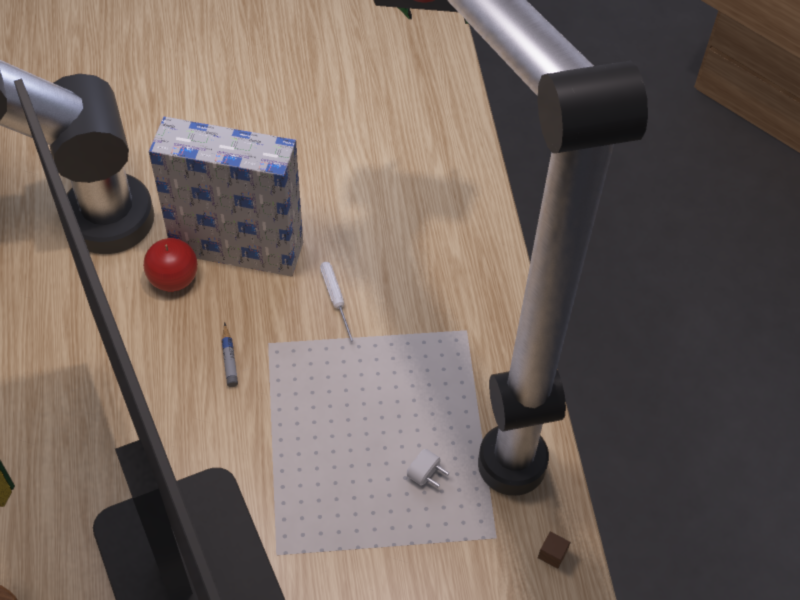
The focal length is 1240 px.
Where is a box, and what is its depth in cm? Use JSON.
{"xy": [229, 194], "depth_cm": 148.7}
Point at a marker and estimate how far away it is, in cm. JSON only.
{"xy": [229, 358], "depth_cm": 152.0}
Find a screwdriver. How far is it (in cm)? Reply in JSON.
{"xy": [334, 291], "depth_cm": 157.7}
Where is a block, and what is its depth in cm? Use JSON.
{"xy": [554, 550], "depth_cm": 137.8}
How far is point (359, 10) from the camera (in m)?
1.88
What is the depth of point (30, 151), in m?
1.71
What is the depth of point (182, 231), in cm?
157.3
